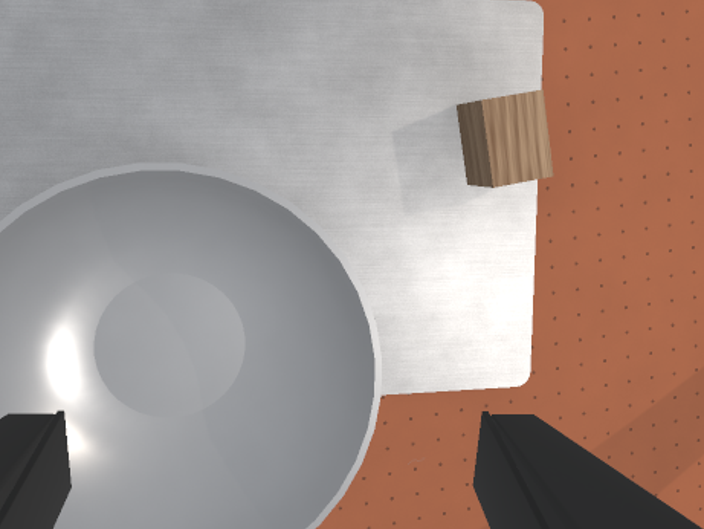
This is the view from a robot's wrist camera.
teleop check: sideways distance from claw to the bowl at [164, 370]?
A. left by 57 millimeters B. right by 57 millimeters
Answer: A. left by 57 millimeters
teleop check: sideways distance from claw to the block at [506, 139]?
A. right by 105 millimeters B. left by 105 millimeters
Answer: A. right by 105 millimeters
teleop check: sideways distance from claw to the surface at [596, 20]?
A. left by 165 millimeters B. right by 165 millimeters
Answer: B. right by 165 millimeters
teleop check: sideways distance from claw to the surface at [122, 66]?
A. right by 72 millimeters B. left by 72 millimeters
Answer: B. left by 72 millimeters
teleop check: sideways distance from claw to the surface at [626, 236]?
A. right by 187 millimeters B. left by 187 millimeters
Answer: A. right by 187 millimeters
How much does the wrist need to advance for the fingertips to be even with the bowl at [164, 370]?
A. 94 millimeters B. 188 millimeters
Answer: B. 188 millimeters
Would the block at [506, 139] remain out ahead of the end effector after it moves 98 millimeters forward?
A. Yes B. No
Answer: A. Yes
